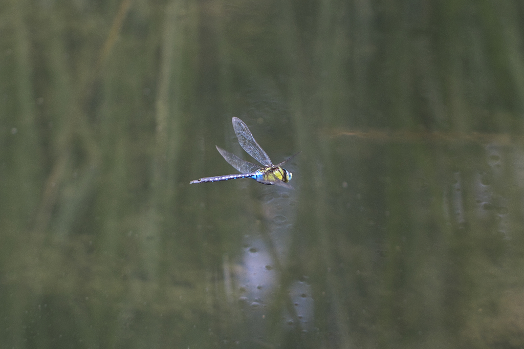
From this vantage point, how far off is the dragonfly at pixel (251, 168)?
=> 349 mm
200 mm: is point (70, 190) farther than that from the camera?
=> Yes
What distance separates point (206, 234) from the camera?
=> 390 mm
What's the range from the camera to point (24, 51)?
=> 424 mm
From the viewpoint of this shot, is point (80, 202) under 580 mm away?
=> Yes
